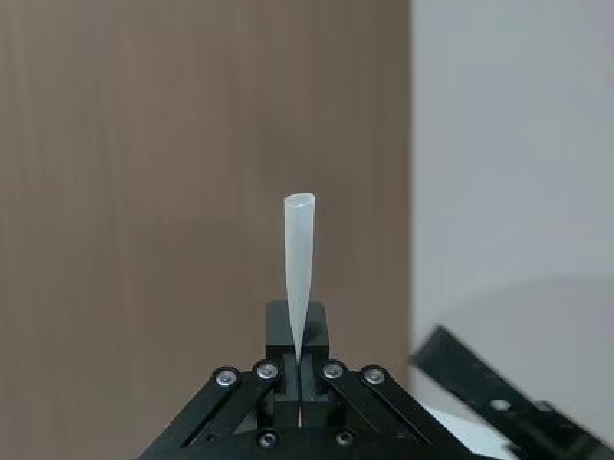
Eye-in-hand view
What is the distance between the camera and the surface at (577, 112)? About 610 mm.
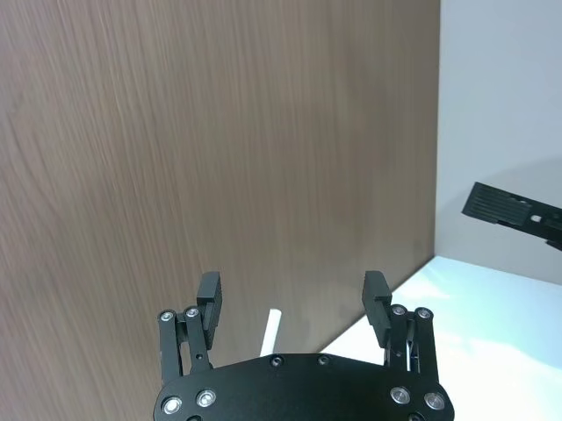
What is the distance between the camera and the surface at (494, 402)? About 410 mm.
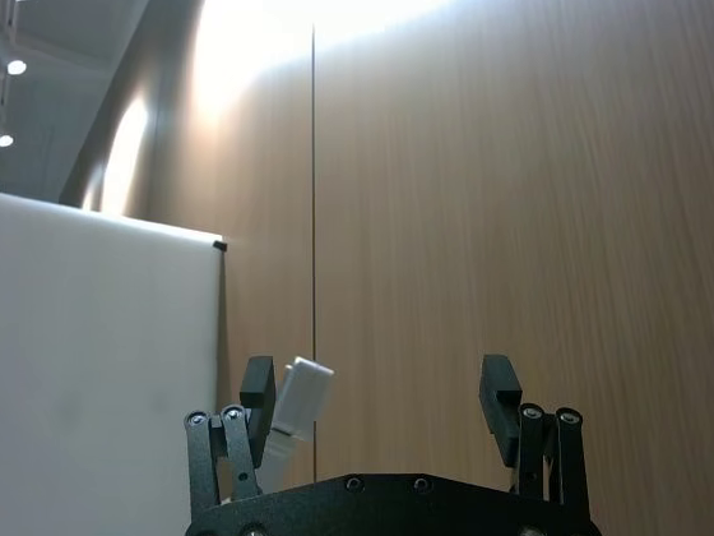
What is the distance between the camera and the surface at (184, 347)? About 943 mm.
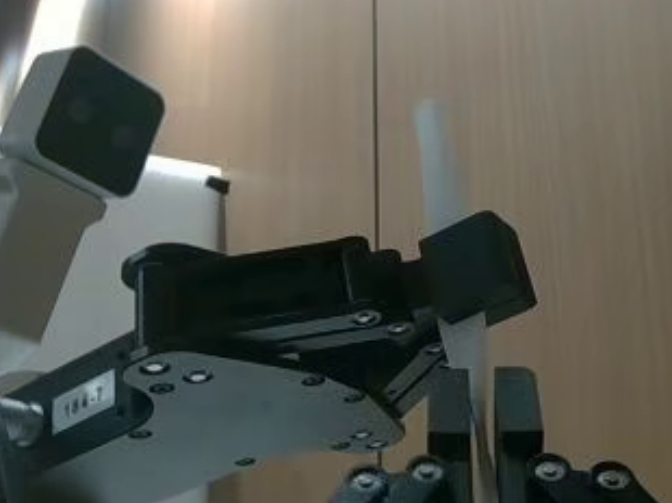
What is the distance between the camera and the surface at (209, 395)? About 184 mm.
